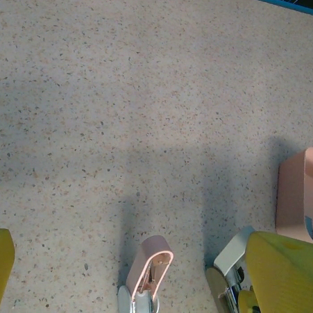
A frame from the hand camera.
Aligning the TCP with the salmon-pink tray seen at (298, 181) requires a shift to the right.
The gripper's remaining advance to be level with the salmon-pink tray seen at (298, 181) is 20.8 centimeters.
